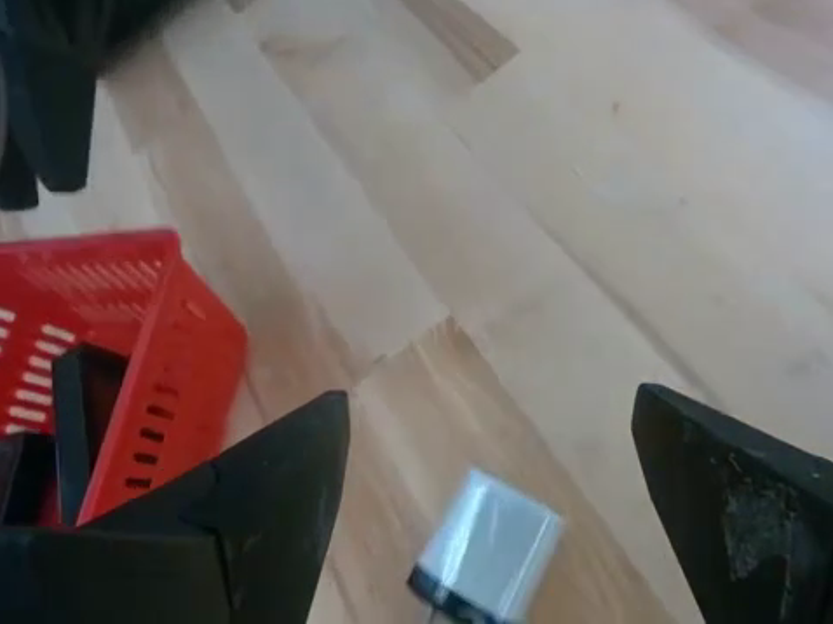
In the wrist camera view, aligning the jaws with the small white charger plug at (487,541) takes a move of 0 millimeters to the left and 43 millimeters down.
The depth of the small white charger plug at (487,541) is 137 millimeters.
